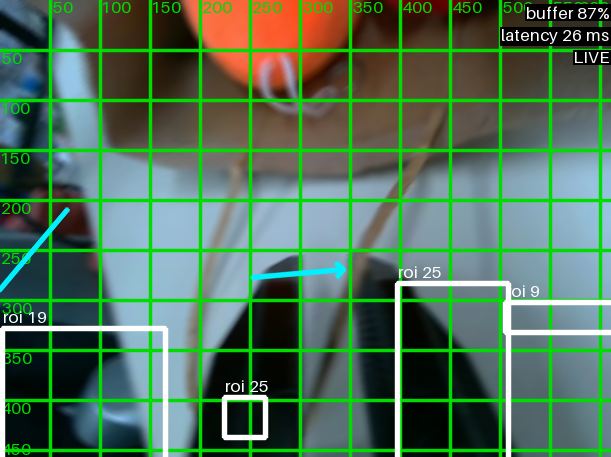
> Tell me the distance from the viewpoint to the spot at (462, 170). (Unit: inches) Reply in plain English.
Judging by eye, the spot at (462, 170) is 4.4 inches from the camera.
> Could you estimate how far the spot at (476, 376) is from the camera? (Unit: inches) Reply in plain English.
The camera is separated from the spot at (476, 376) by 2.6 inches.
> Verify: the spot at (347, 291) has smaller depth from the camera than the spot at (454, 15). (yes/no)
yes
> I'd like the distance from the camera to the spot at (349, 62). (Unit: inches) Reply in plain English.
The spot at (349, 62) has a depth from the camera of 5.9 inches.
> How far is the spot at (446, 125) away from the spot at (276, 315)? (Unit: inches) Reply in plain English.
The actual distance between the spot at (446, 125) and the spot at (276, 315) is close to 3.1 inches.
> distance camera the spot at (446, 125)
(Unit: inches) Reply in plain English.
The distance from the camera to the spot at (446, 125) comes out to 4.5 inches.
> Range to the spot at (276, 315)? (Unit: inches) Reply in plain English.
The spot at (276, 315) is at a depth of 2.9 inches.
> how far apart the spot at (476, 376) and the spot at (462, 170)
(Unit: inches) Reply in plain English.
The estimated distance from the spot at (462, 170) to the spot at (476, 376) is 2.6 inches.
